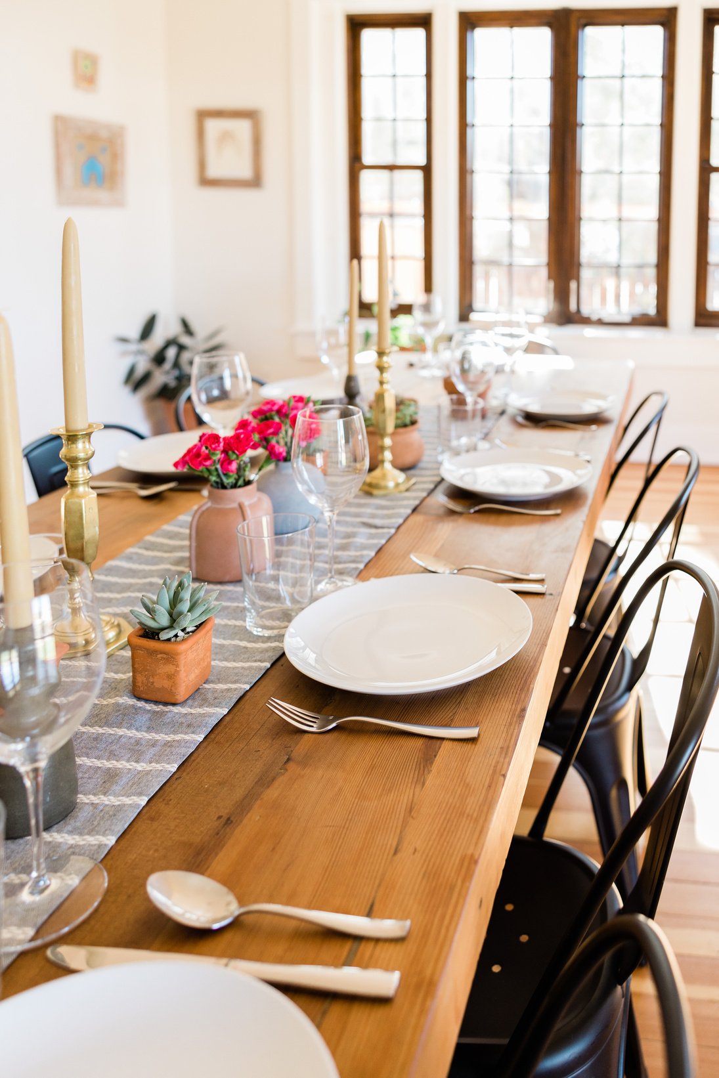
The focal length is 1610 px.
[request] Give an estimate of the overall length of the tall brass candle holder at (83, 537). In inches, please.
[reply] Around 8.5 in, longest side.
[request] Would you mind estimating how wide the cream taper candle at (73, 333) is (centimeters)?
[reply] I'd estimate 1.9 cm.
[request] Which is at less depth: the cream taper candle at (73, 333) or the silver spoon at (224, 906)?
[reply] Pretty sure it's the silver spoon.
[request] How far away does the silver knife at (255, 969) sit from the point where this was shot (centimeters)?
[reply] The silver knife at (255, 969) sits about 119.6 cm away.
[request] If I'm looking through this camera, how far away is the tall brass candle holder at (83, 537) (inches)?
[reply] I'd estimate 63.8 in.
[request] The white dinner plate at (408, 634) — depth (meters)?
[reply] That's 1.689 m.
